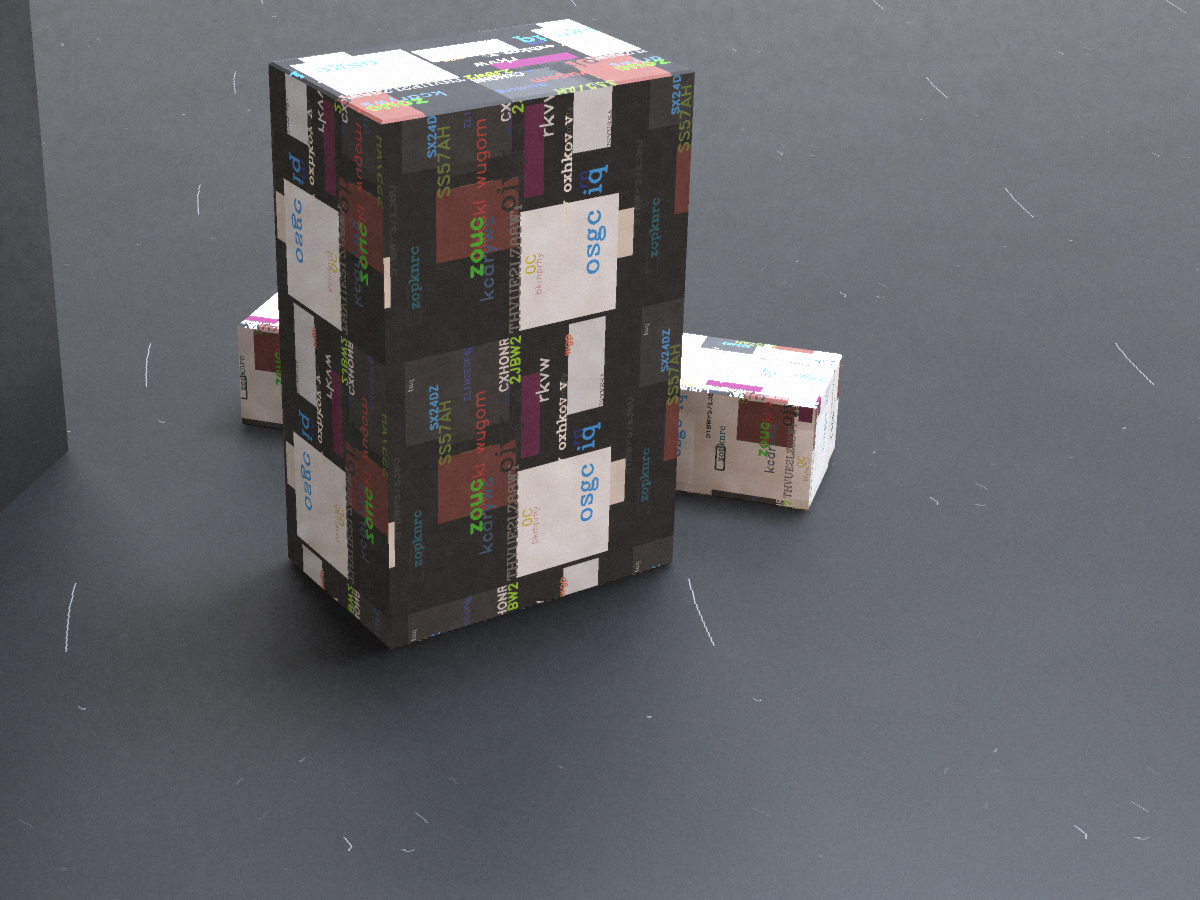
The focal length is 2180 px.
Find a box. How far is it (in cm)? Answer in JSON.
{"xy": [479, 318], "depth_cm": 61.2}
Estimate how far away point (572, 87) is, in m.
0.602
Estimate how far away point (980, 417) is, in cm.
79.9
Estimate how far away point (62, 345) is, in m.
0.837
